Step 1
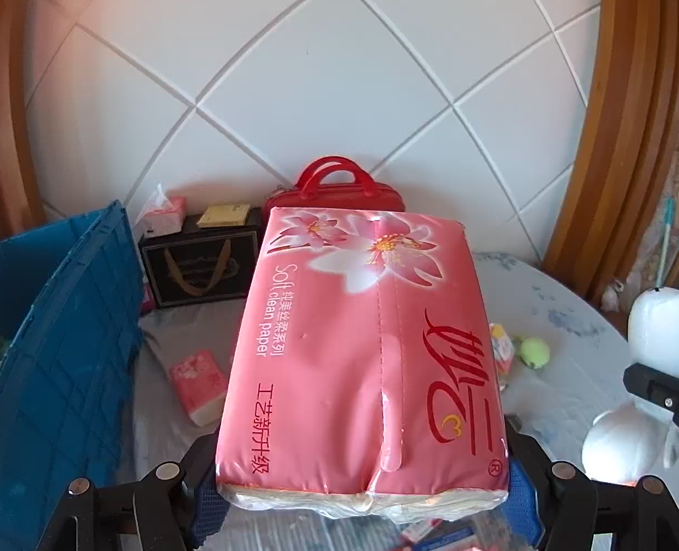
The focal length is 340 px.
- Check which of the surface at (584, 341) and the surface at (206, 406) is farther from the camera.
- The surface at (584, 341)
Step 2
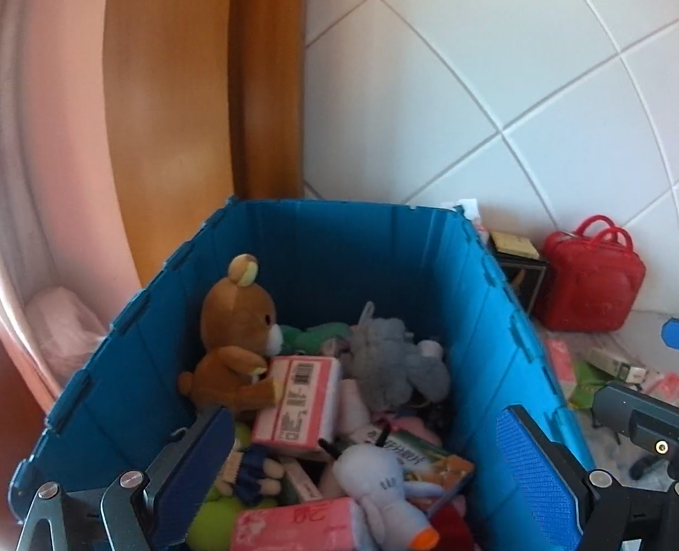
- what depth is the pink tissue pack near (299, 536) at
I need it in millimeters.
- 201mm
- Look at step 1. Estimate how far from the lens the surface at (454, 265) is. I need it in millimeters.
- 112mm
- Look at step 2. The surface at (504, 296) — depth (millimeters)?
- 317mm
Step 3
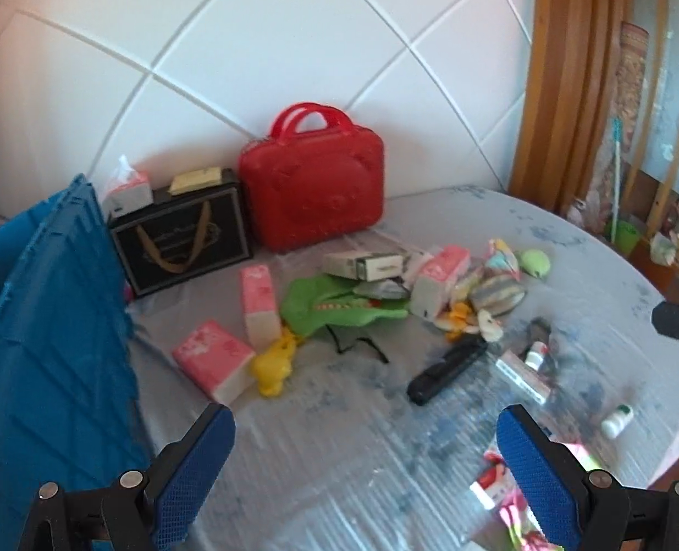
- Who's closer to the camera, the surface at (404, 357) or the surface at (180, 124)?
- The surface at (404, 357)
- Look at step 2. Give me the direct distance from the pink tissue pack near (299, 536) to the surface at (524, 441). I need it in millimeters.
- 212mm
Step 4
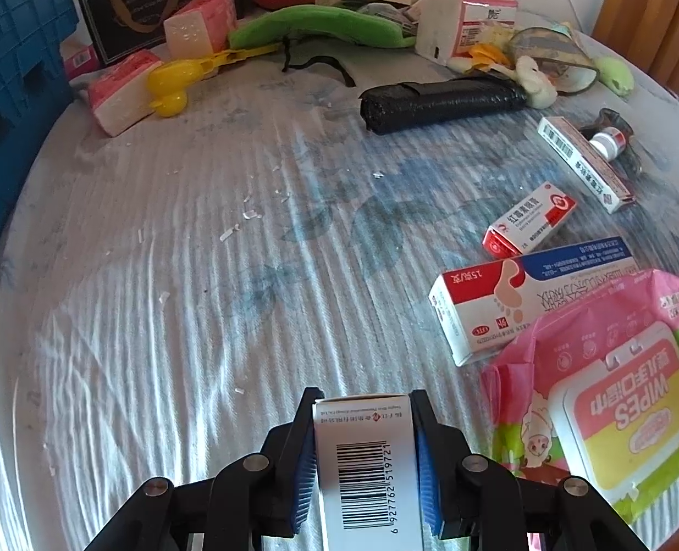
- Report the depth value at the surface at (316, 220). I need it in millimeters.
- 193mm
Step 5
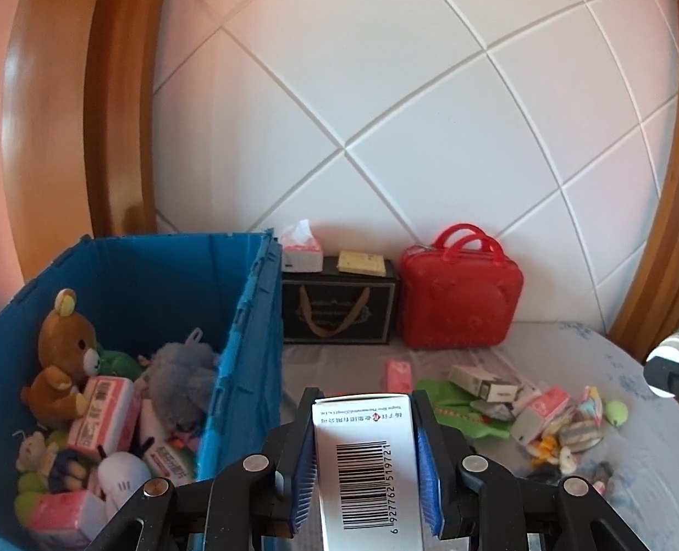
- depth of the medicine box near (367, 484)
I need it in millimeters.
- 81mm
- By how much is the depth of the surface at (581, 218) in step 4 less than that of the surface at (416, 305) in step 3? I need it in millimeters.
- 362mm
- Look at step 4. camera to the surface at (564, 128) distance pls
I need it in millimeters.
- 220mm
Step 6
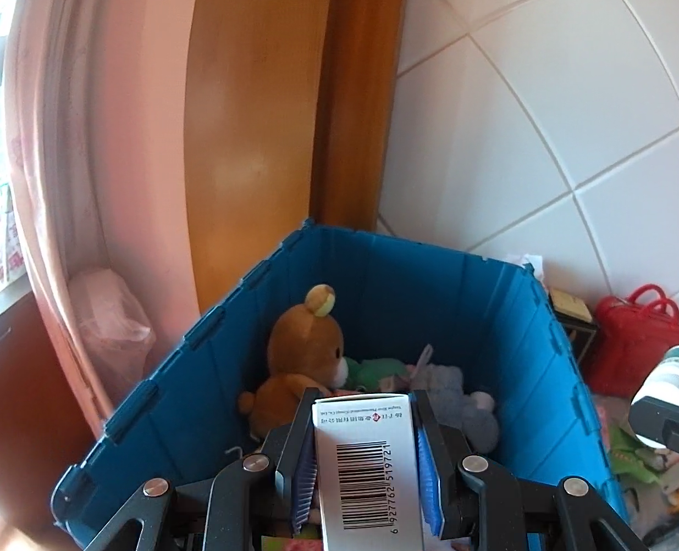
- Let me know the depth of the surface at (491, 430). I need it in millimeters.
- 388mm
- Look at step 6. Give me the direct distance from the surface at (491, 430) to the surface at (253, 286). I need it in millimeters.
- 365mm
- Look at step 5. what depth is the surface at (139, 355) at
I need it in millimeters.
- 634mm
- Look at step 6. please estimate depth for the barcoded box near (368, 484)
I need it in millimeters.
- 81mm
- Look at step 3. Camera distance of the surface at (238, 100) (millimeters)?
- 632mm
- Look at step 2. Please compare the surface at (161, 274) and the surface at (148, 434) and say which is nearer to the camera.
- The surface at (148, 434)
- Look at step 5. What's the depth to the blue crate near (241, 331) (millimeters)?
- 318mm
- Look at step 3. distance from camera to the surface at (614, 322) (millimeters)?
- 518mm
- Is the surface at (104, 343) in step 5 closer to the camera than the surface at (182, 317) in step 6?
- Yes
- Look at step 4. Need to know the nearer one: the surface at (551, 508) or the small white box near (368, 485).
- The surface at (551, 508)
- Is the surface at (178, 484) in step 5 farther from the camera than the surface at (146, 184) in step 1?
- No
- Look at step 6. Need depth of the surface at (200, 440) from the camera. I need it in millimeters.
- 282mm
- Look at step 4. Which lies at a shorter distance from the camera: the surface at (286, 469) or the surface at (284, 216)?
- The surface at (286, 469)
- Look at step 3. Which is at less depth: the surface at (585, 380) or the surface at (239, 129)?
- The surface at (585, 380)
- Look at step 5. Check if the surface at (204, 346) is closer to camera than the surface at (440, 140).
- Yes
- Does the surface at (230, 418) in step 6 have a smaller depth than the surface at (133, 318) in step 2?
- No
